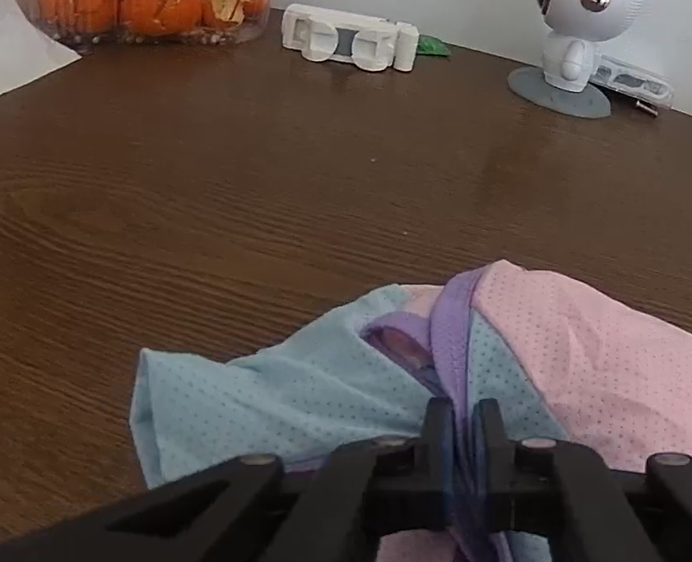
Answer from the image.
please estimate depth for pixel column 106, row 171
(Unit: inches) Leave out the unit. 11.5
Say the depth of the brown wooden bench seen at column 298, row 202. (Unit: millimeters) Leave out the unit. 290
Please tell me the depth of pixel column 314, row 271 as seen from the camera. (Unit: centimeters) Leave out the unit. 25.3
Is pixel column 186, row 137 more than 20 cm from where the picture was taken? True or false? true
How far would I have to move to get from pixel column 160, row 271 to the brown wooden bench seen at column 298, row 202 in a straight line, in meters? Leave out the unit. 0.078
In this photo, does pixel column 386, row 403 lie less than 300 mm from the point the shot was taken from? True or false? true
